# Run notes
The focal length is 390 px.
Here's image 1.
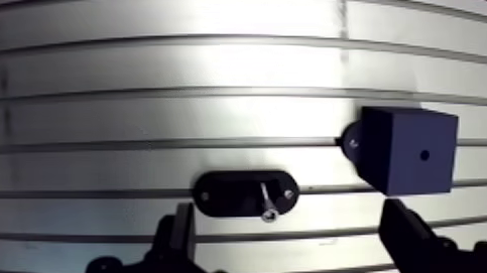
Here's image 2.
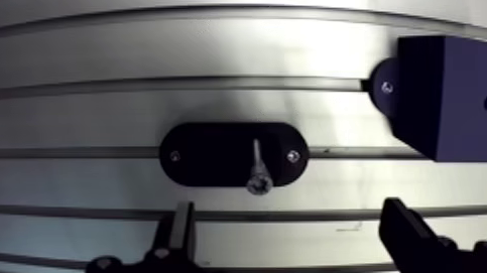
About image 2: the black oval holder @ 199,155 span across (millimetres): 44
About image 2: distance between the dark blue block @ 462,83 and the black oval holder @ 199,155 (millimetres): 173
